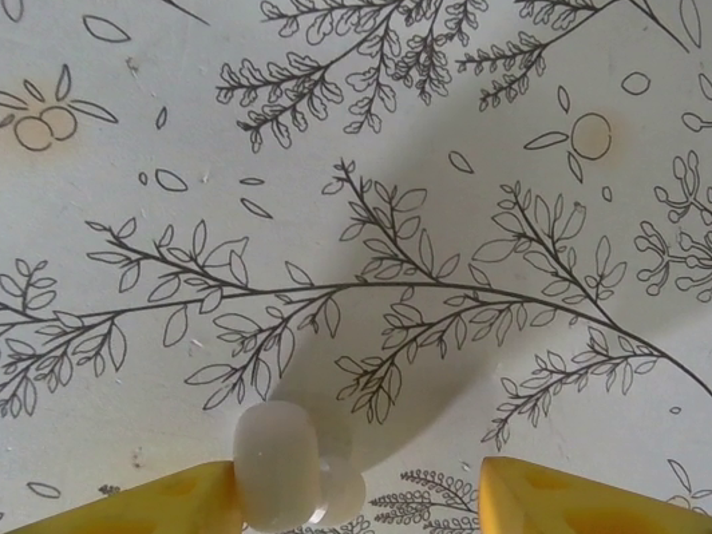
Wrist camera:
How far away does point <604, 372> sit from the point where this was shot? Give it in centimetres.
10.9 cm
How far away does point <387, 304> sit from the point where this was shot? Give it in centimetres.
9.5 cm
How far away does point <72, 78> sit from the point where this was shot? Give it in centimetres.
7.9 cm
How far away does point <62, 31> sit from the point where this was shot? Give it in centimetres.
7.8 cm
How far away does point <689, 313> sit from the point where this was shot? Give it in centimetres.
11.3 cm
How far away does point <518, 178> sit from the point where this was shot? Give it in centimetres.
9.9 cm
